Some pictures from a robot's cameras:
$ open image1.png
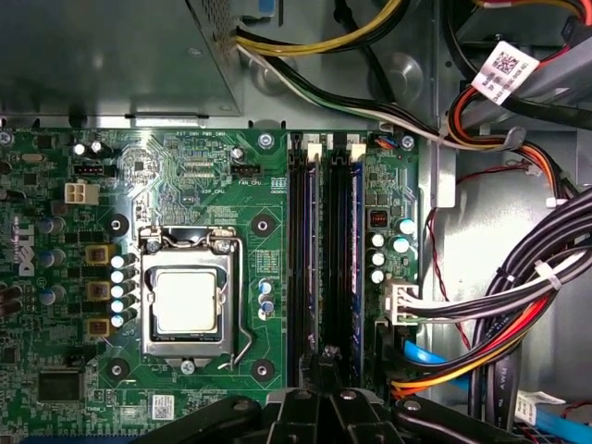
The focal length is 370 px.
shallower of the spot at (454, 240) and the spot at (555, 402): The spot at (555, 402)
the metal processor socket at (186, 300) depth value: 18.3 centimetres
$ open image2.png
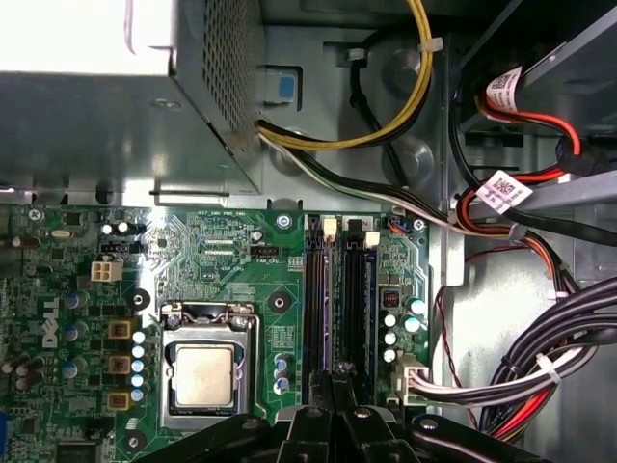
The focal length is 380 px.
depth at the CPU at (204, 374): 19.7 centimetres
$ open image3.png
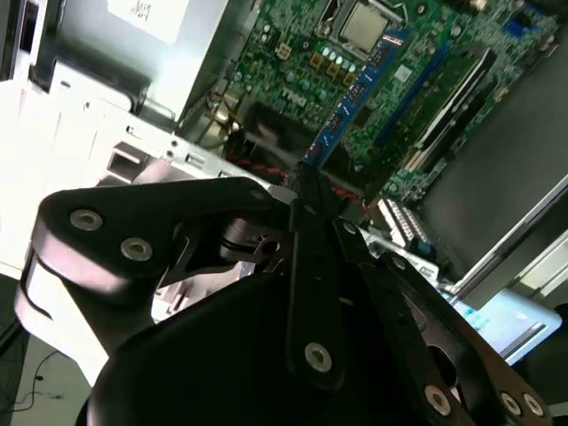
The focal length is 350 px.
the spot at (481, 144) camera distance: 34.7 centimetres
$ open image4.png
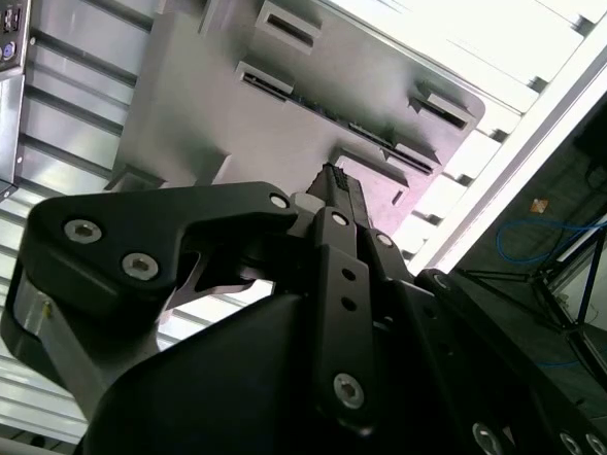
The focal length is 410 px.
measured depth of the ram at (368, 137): 27.1 centimetres
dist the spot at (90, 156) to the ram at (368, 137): 21.0 centimetres
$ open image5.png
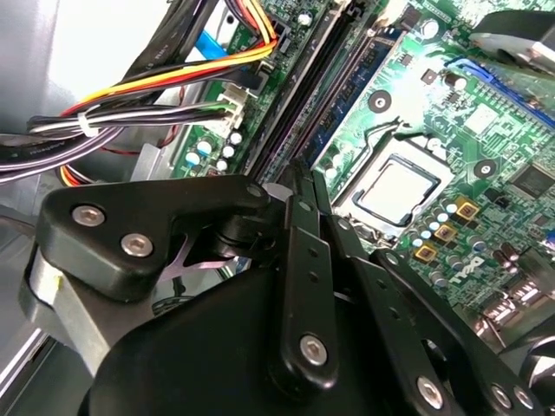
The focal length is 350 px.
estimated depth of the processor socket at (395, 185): 19.7 centimetres
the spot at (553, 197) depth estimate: 20.2 centimetres
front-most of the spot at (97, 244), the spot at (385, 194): The spot at (97, 244)
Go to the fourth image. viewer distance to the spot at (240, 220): 10.5 centimetres
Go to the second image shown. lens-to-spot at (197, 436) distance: 8.6 centimetres
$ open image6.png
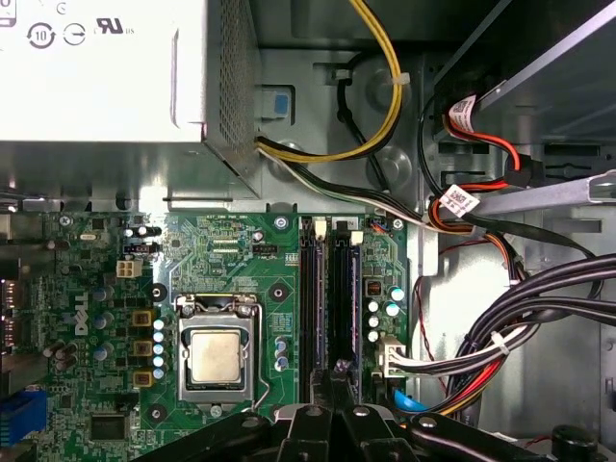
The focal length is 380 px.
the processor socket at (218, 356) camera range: 23.1 centimetres
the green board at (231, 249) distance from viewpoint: 23.7 centimetres
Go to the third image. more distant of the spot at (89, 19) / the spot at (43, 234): The spot at (89, 19)
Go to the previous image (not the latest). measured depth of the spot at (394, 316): 8.6 centimetres
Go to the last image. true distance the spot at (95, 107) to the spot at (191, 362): 17.5 centimetres
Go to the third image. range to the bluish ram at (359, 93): 16.7 centimetres
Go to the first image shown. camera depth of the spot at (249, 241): 18.9 centimetres
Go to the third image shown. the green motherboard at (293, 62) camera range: 33.3 centimetres
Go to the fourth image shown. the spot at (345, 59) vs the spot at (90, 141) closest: The spot at (345, 59)
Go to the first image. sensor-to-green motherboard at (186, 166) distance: 18.8 centimetres
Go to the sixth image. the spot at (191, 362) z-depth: 23.1 centimetres
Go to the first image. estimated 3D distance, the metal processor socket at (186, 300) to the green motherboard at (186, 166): 6.8 centimetres
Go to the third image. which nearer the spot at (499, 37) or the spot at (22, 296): The spot at (22, 296)
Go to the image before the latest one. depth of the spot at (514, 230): 21.6 centimetres
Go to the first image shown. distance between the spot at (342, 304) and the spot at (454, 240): 7.7 centimetres
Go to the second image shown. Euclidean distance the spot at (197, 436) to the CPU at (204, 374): 11.7 centimetres
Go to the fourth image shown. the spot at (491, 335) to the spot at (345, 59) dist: 20.2 centimetres
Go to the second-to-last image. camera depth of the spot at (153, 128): 20.4 centimetres
